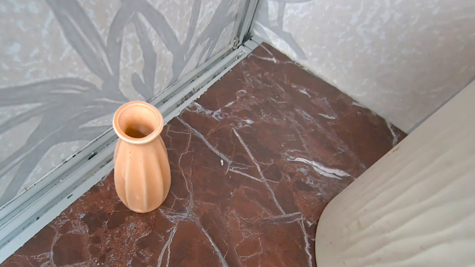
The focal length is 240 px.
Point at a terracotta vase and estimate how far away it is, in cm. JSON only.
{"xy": [140, 162], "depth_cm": 20.2}
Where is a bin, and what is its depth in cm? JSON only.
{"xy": [435, 232], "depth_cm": 15.3}
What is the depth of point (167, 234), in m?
0.28
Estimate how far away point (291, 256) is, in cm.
28.9
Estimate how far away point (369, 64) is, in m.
0.44
